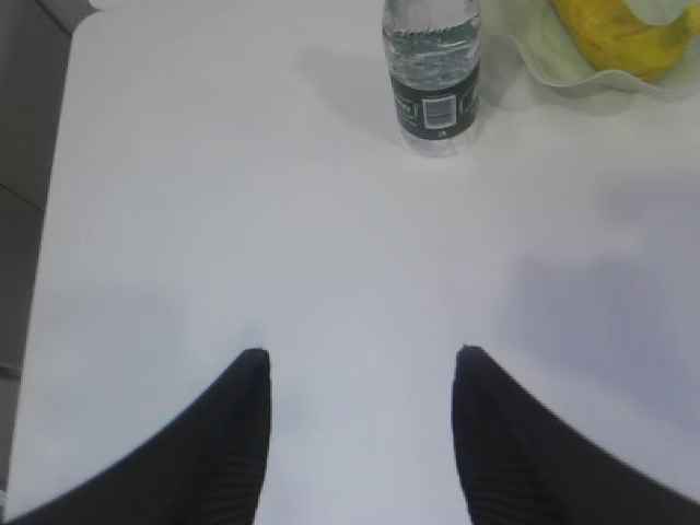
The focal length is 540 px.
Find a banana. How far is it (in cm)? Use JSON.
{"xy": [623, 33], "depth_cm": 36.3}
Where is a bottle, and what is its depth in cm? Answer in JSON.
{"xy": [434, 77], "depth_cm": 32.1}
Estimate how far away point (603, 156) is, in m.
0.37
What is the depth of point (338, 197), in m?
0.40
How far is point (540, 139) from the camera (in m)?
0.39
